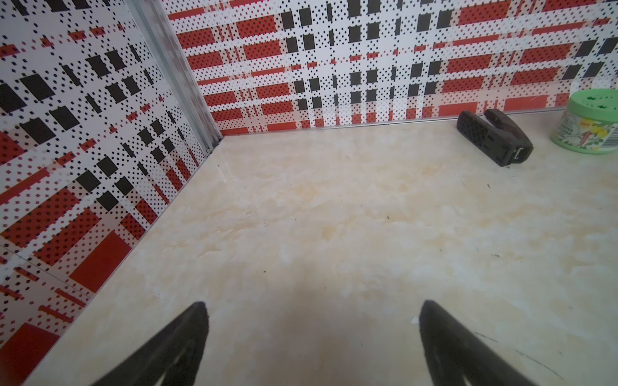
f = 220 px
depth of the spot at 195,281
23.1 cm
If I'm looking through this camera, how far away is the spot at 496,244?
20.9 cm
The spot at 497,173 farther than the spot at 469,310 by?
10.1 cm
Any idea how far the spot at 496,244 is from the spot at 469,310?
7.4 cm
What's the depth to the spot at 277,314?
19.4 cm
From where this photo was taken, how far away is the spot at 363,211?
26.5 cm
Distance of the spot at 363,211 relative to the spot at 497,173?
17.7 cm
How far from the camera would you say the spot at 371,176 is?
30.8 cm
